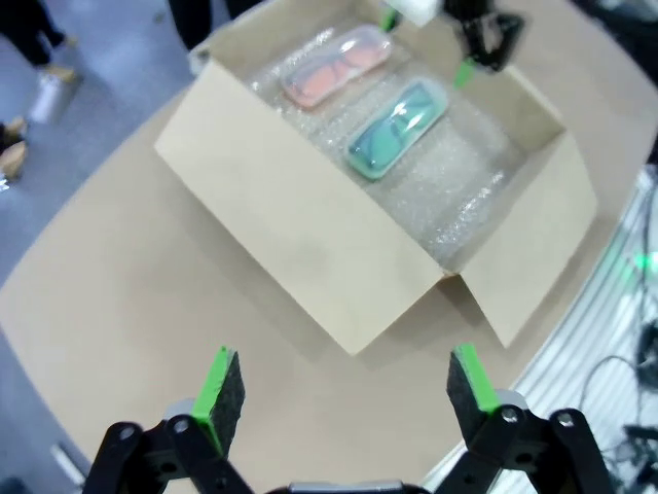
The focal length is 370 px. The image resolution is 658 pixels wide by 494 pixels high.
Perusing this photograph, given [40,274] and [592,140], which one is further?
[592,140]

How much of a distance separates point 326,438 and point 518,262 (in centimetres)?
29.3

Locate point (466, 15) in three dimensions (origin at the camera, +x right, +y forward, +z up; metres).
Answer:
(0.115, 0.254, 0.198)

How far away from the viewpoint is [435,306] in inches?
17.09

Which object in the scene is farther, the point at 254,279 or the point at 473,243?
the point at 254,279

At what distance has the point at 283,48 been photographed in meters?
0.452

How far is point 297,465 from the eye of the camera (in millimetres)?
393

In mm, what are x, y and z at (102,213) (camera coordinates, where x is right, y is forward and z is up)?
(-304, 436, 53)

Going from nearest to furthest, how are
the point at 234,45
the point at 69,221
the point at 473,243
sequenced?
the point at 473,243 → the point at 234,45 → the point at 69,221

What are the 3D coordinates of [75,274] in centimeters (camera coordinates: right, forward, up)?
(-33.9, 41.9, -2.9)

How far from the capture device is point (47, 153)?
1355 mm

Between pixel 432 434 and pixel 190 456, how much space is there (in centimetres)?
40.1

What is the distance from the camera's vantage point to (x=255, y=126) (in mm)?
365

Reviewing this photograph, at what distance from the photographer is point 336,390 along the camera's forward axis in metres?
0.412

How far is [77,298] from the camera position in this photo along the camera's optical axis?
0.414 m

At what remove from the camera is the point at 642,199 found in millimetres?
631

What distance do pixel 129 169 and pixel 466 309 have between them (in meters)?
0.477

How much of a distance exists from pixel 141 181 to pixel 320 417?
1.226 ft

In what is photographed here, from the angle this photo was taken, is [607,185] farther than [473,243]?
Yes

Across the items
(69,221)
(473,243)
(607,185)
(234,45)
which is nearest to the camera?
(473,243)

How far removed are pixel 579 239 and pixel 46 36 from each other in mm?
2263

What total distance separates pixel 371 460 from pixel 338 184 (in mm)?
320

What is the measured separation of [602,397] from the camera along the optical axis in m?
0.562
